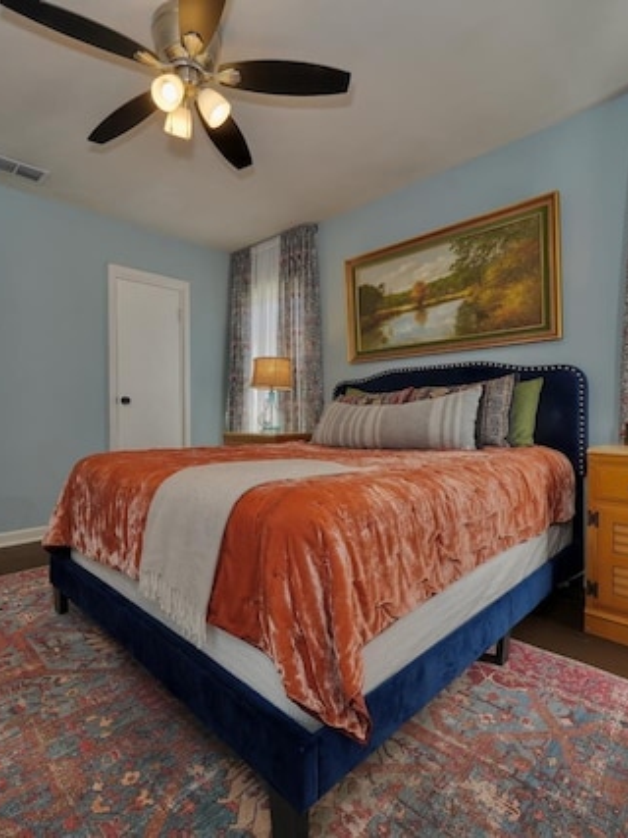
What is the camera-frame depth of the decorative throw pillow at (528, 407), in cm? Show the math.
Opposite edges: (530, 379), (520, 446)
True size across the line of sight ≈ 39.9 cm
Size in pixels = √((530 − 520)² + (446 − 379)²) = 68 px
Focal length ≈ 450 px
Depth = focal length × true size ÷ size in pixels = 450 × 39.9 ÷ 68 = 264.0 cm
